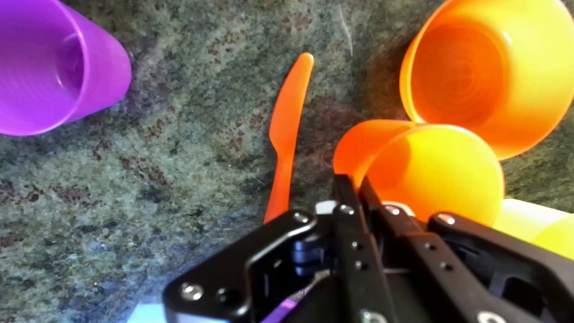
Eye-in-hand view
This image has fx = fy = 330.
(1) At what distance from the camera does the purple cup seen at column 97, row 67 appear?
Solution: 17.8 cm.
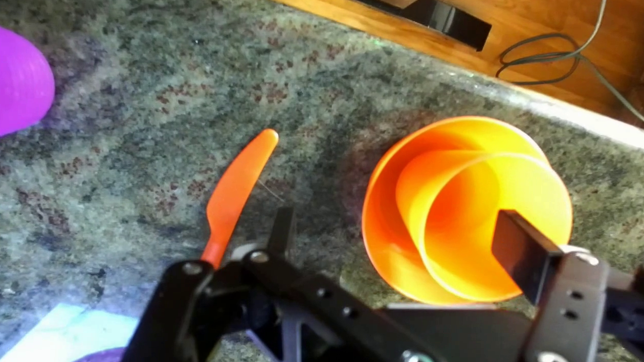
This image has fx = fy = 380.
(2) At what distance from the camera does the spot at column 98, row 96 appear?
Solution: 23.4 cm.
